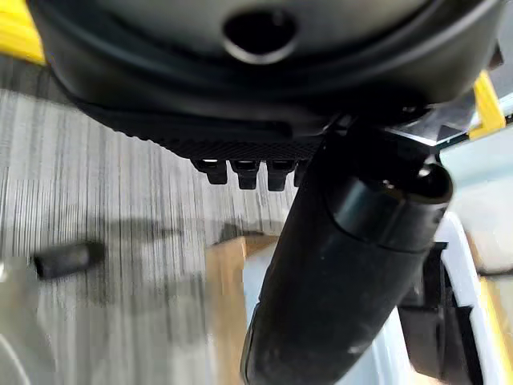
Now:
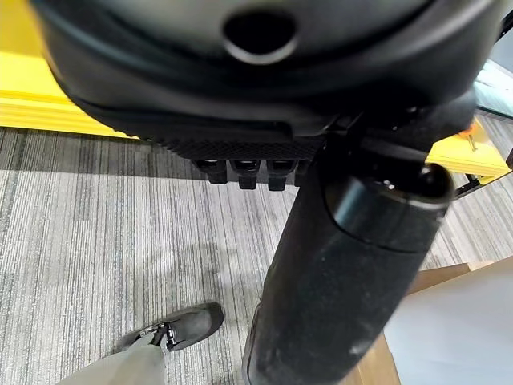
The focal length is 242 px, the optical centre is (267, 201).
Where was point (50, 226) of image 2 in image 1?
out of view
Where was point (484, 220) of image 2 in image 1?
hidden
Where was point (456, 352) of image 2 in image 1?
hidden
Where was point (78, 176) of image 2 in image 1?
out of view
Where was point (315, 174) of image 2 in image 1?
on the gripper
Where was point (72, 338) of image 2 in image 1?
out of view
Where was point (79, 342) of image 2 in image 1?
out of view
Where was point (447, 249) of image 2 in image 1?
hidden
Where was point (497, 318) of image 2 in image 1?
hidden
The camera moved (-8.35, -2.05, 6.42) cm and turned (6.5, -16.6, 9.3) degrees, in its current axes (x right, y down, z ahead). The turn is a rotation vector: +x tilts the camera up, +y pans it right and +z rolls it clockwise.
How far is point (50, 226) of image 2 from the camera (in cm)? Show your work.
Same point in image 1: out of view, so can't triangulate
Depth by eye ≈ 50.6 cm
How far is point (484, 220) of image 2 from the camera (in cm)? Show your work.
Same point in image 1: hidden, so can't triangulate
Depth by eye ≈ 95.8 cm
